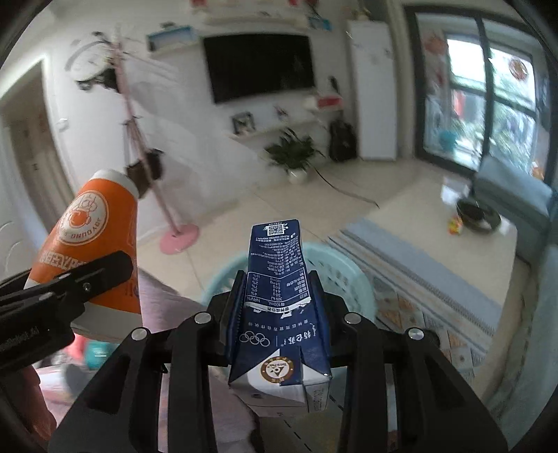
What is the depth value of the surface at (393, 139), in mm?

about 2018 millimetres

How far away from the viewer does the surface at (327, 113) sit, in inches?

about 79.9 inches

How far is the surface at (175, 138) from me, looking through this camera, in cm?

about 141.5 centimetres

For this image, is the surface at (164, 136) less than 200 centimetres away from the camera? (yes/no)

yes

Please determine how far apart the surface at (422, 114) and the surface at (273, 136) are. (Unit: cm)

about 188.1 centimetres

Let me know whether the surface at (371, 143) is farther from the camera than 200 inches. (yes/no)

no

